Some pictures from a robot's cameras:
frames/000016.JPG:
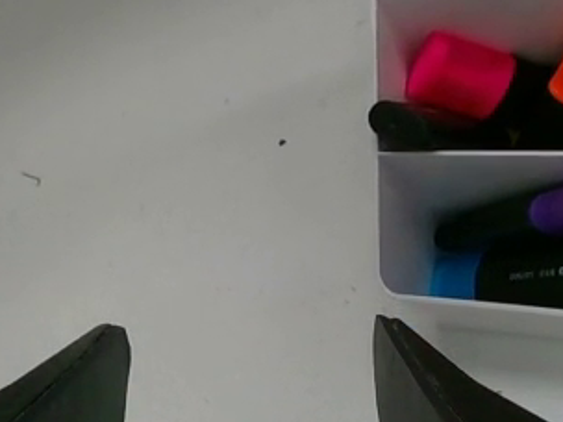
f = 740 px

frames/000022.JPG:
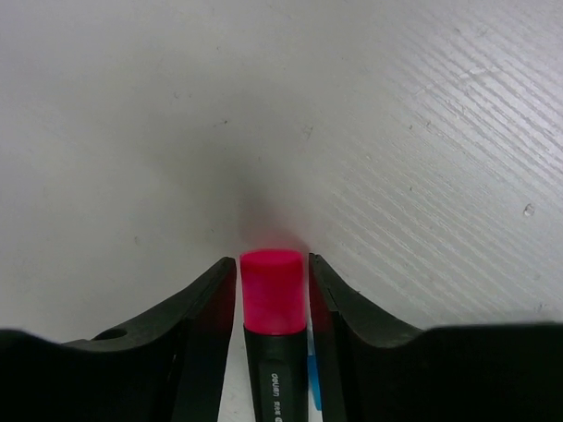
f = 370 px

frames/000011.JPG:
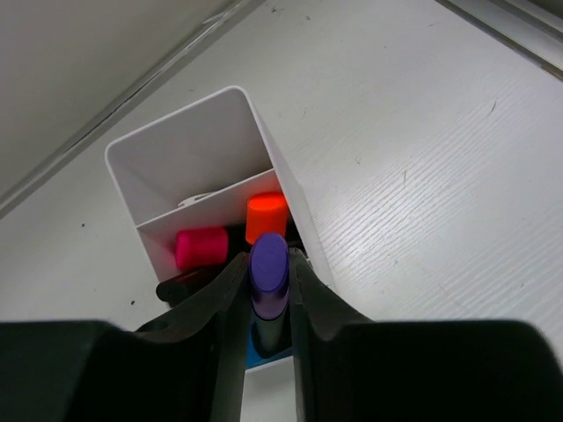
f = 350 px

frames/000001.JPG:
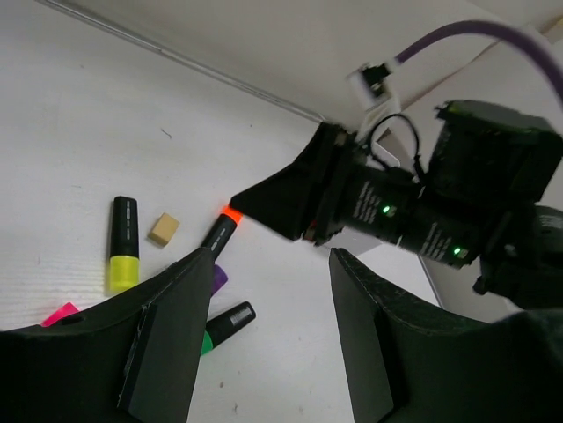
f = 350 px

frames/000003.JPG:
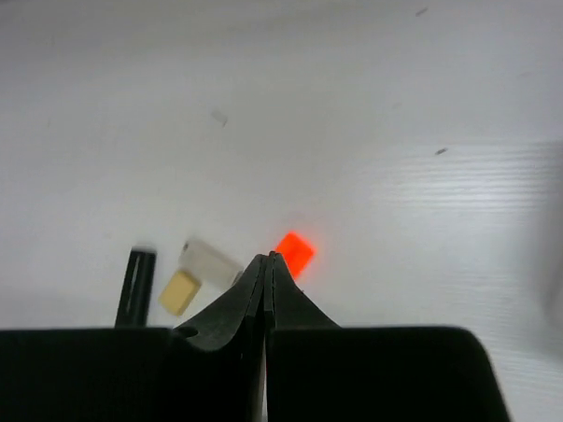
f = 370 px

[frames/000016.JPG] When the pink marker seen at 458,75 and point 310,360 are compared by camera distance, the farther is point 310,360.
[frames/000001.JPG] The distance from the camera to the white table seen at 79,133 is 0.384 m.
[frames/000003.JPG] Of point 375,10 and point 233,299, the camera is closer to point 233,299.
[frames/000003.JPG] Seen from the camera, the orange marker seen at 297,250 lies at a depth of 0.276 m.
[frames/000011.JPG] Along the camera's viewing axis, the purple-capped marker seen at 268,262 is 0.131 m out.
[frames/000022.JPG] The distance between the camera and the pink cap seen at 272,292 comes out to 0.146 m.
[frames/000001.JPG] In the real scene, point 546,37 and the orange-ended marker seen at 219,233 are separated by 0.829 m, point to point.
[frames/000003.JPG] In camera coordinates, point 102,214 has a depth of 0.352 m.
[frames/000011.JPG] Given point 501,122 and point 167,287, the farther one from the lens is point 501,122.
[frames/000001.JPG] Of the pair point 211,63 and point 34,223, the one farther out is point 211,63.
